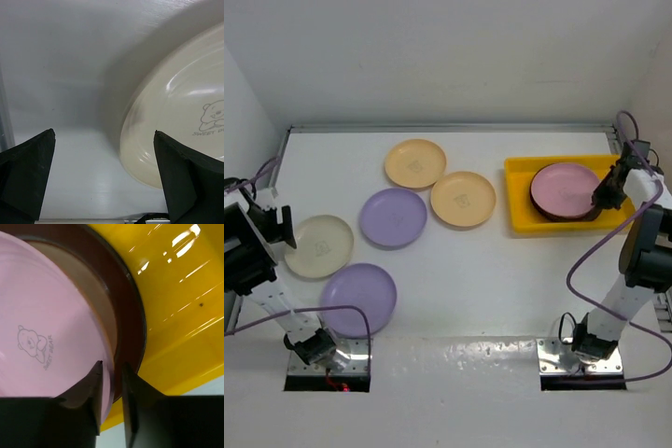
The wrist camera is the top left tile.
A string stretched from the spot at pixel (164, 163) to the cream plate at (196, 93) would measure 0.071 metres.
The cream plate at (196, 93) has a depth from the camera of 0.155 metres.
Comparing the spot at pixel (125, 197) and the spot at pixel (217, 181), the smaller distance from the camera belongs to the spot at pixel (217, 181).
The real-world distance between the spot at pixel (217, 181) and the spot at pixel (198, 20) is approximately 0.105 metres.
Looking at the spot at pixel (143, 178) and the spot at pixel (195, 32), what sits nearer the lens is the spot at pixel (195, 32).
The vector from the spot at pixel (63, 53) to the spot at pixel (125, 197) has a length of 0.226 metres.
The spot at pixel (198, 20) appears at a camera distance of 0.120 metres.
